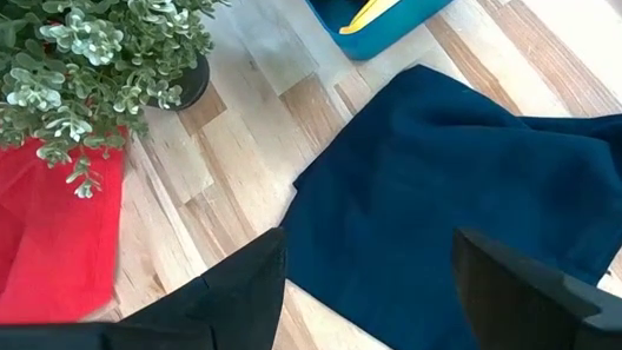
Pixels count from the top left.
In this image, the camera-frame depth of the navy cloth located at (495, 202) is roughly 0.277 m.
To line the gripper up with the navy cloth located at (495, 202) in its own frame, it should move 0.103 m to the right and 0.058 m down.
